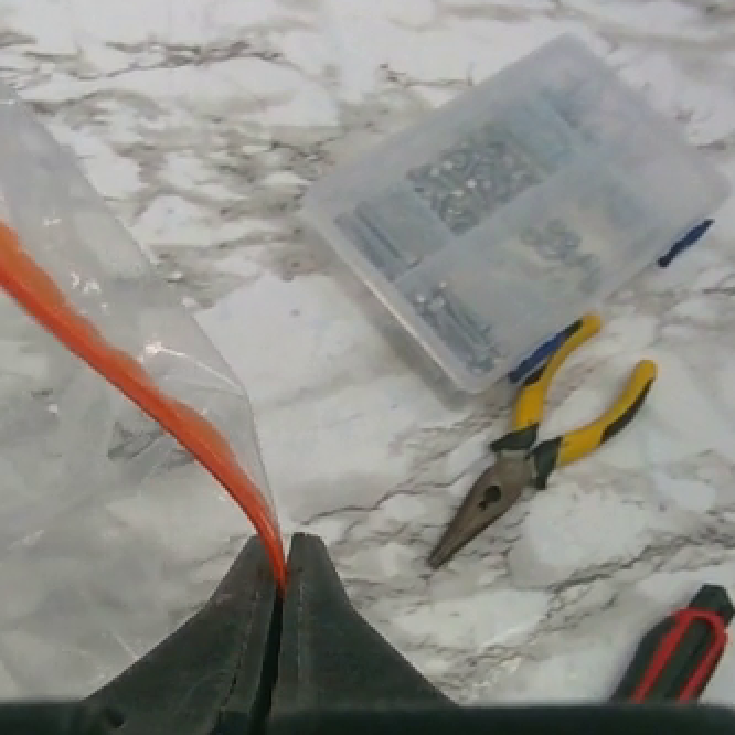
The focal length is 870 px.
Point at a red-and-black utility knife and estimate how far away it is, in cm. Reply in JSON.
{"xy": [678, 654], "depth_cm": 39.8}
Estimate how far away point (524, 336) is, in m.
0.422
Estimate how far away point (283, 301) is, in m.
0.455
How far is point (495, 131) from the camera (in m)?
0.473
